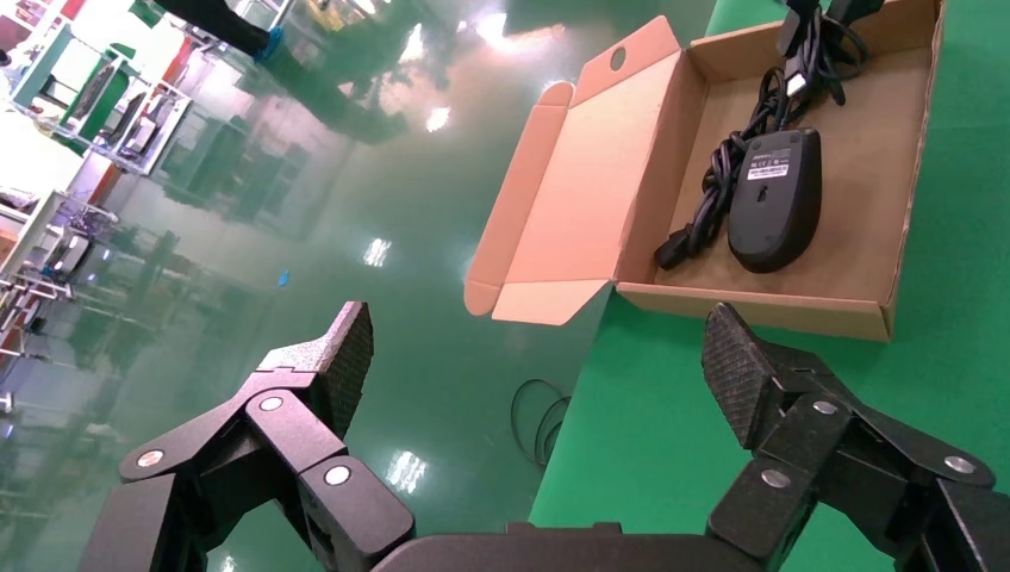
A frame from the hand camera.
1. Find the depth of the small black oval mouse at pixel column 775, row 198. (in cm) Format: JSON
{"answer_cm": 36.6}
